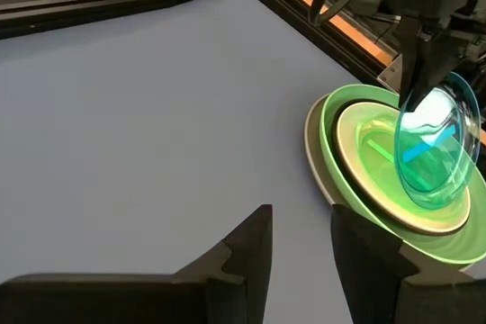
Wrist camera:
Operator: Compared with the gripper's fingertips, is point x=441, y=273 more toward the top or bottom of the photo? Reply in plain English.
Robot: Point x=441, y=273 is closer to the bottom edge than the gripper's fingertips.
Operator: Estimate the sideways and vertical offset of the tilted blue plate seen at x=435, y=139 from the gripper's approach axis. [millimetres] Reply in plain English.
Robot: In the gripper's own frame, pointing the fingers straight at the tilted blue plate seen at x=435, y=139 calls for a shift of 170 millimetres to the right and 28 millimetres down.
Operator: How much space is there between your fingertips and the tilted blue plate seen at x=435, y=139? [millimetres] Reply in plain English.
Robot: I estimate 279 millimetres.
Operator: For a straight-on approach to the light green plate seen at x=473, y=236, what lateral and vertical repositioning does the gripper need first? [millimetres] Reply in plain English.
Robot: 218 millimetres to the right and 133 millimetres down, then it's aligned.
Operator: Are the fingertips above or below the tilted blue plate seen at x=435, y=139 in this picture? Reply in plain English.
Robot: In the picture, the fingertips are below the tilted blue plate seen at x=435, y=139.
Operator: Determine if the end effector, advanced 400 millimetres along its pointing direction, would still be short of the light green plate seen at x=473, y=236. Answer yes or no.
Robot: no
